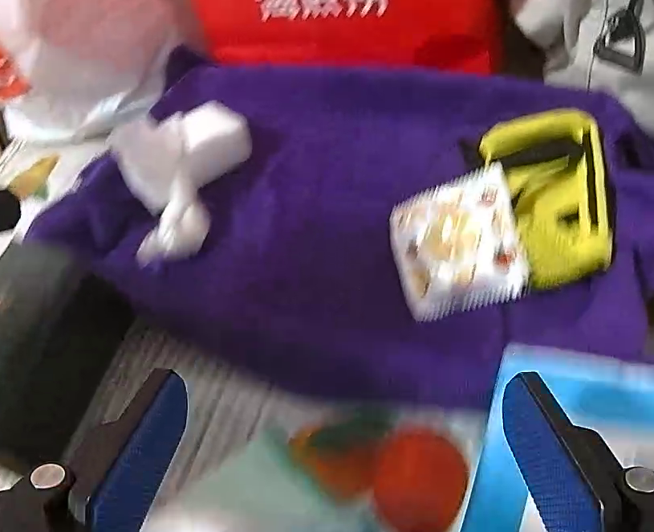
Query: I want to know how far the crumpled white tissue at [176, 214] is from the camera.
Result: It's about 287 millimeters away.
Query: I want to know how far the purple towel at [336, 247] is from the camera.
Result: It's about 279 millimeters away.
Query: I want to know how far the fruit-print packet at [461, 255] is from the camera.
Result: It's about 237 millimeters away.
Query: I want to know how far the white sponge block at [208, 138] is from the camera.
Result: It's about 312 millimeters away.
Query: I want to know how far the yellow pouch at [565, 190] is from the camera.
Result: It's about 233 millimeters away.
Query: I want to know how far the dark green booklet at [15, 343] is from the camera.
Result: It's about 206 millimeters away.
